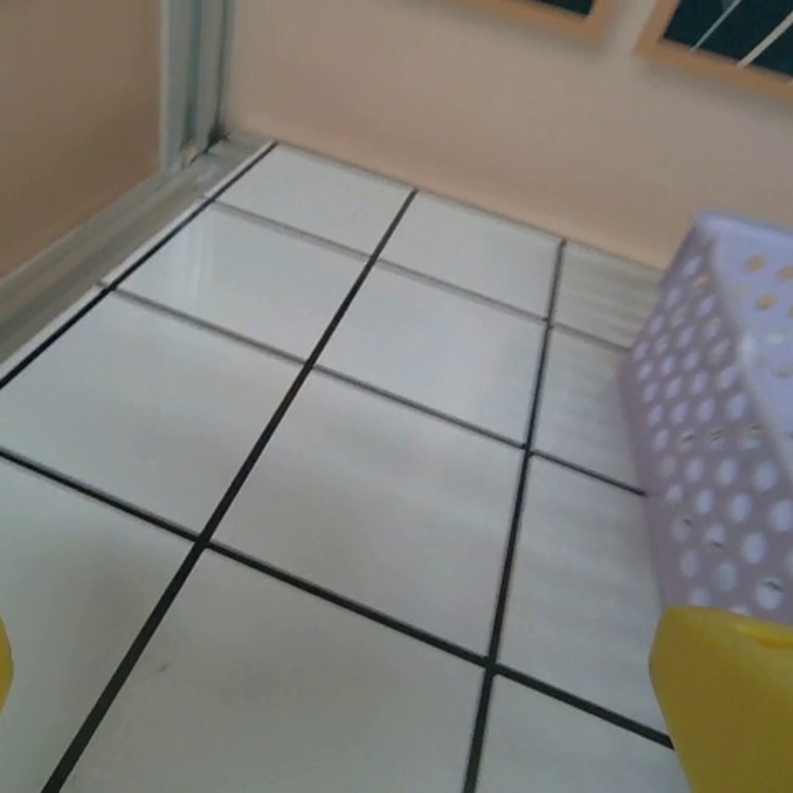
Input: Left or right: which way must the jaws travel to line up with the lilac basket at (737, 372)?
Output: right
Input: Camera distance of the lilac basket?
Output: 217mm
